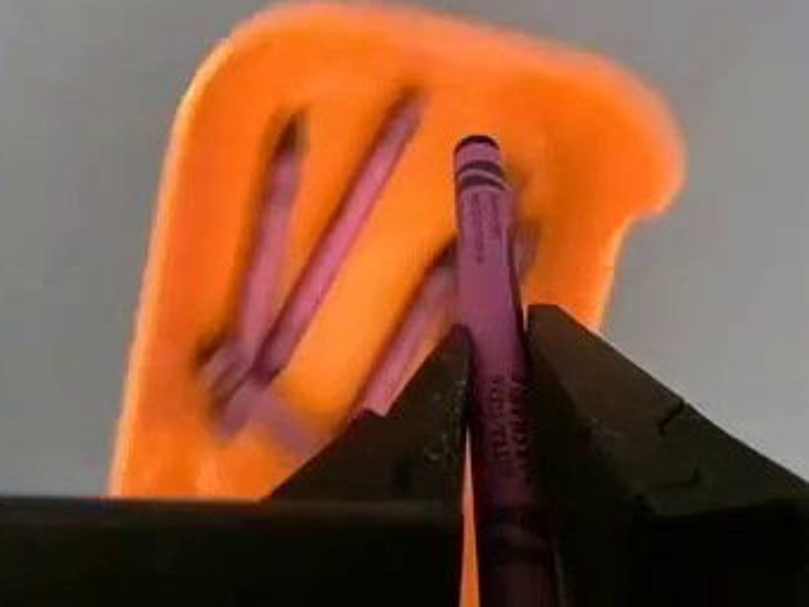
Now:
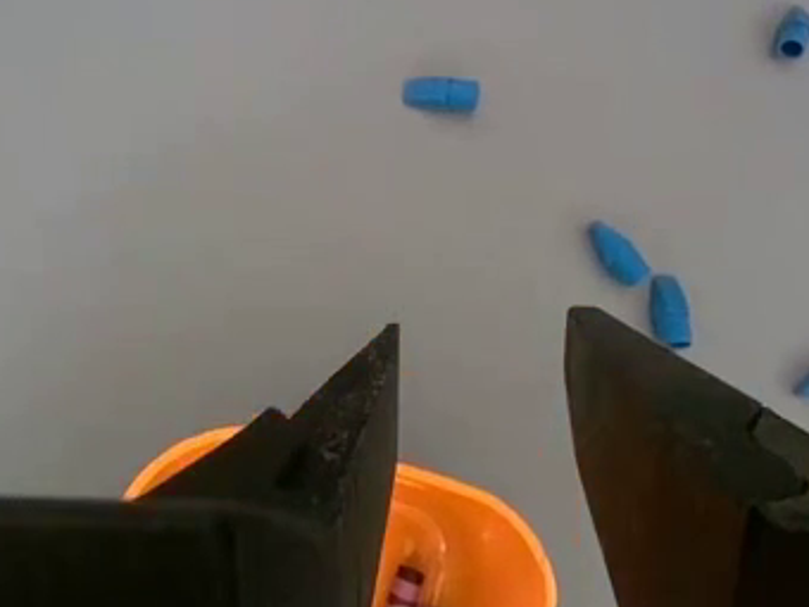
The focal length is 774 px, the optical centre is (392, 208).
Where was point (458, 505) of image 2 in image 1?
[568, 89]
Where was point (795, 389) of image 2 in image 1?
out of view
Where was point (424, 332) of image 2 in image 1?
out of view
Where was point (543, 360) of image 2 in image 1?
out of view
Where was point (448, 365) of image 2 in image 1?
out of view
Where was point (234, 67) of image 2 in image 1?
out of view
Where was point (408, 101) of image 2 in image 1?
out of view
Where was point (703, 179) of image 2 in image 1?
out of view
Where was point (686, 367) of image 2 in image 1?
on the gripper
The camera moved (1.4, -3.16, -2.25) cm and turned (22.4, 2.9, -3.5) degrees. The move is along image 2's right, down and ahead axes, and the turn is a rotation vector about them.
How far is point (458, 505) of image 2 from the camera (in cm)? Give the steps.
In image 1: (568, 89)
Lens distortion: small
Without the rotation = (568, 89) rotated by (-22.4, -2.9, 3.5) degrees = (527, 406)
Shift in y = 406 - 505 = -99 px
Pixels from centre = 406 - 208 = 198 px
Depth = (focal length · move down - pixels from centre · move ahead) / shift = (774 · (-3.16) - 198 · (-2.25)) / (-99) = (-2445.84 - (-445.5)) / (-99) = -2000.34 / (-99) = 20.2 cm
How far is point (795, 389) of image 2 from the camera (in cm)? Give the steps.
In image 1: out of view, so can't triangulate
Depth ≈ 26.4 cm
